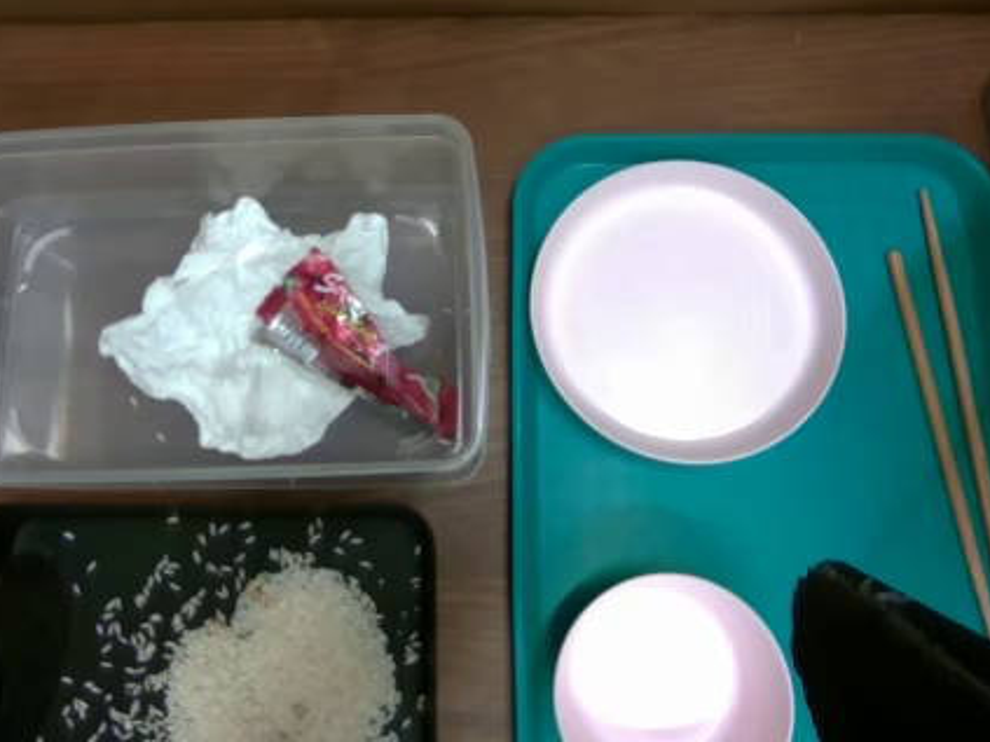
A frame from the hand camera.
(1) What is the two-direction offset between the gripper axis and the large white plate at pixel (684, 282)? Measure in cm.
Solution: Right: 15.6 cm; down: 11.5 cm.
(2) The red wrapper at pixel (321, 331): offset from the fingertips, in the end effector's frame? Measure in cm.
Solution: Left: 6.4 cm; down: 12.1 cm; forward: 31.1 cm.
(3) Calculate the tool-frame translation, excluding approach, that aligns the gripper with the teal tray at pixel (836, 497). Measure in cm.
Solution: Right: 23.7 cm; down: 21.8 cm.
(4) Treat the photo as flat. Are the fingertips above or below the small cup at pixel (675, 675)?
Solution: Above.
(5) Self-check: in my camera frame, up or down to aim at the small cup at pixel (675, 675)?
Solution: Down.
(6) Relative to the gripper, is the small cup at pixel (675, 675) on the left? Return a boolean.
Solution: False
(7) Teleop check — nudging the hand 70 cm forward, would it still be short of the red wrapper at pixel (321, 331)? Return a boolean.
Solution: False
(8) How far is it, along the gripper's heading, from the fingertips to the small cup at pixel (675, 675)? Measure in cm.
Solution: Approximately 22.1 cm.
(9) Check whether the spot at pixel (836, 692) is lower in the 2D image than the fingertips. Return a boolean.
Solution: True.
